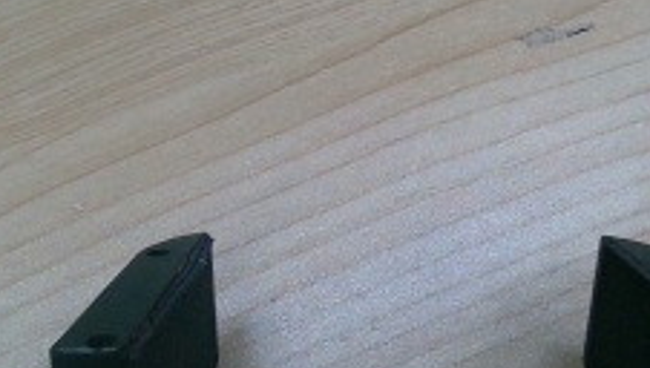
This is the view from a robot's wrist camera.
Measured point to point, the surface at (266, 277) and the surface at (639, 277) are 6.4 cm apart.
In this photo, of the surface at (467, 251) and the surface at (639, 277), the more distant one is the surface at (467, 251).
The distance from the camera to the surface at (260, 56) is 14.6 cm.
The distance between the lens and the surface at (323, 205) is 12.3 cm.
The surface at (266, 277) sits 11.4 cm from the camera.
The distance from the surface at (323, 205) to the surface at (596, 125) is 6.1 cm.
